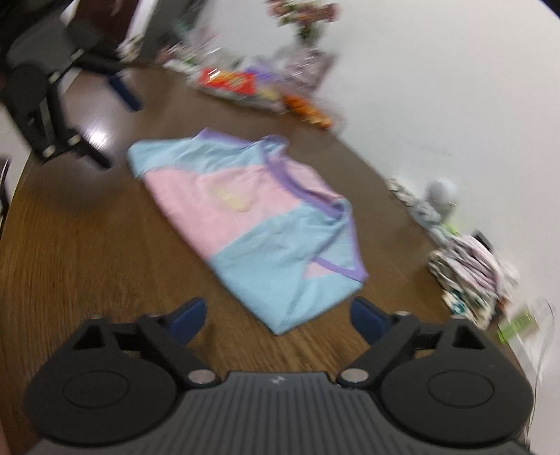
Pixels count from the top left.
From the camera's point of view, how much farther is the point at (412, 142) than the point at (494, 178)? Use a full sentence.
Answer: The depth offset of the point at (412, 142) relative to the point at (494, 178) is 17.4 cm.
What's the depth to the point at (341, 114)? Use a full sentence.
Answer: As far as I can tell, the point at (341, 114) is 81.5 cm from the camera.
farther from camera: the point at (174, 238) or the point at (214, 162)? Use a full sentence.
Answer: Of the point at (174, 238) and the point at (214, 162), the camera is farther from the point at (214, 162).
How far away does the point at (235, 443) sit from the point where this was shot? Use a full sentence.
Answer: In camera coordinates, the point at (235, 443) has a depth of 3.5 cm.
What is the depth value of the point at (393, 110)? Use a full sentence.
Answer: In camera coordinates, the point at (393, 110) has a depth of 66.9 cm.
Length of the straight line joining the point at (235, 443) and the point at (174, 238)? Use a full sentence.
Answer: The real-world distance between the point at (235, 443) and the point at (174, 238) is approximately 20.1 cm.
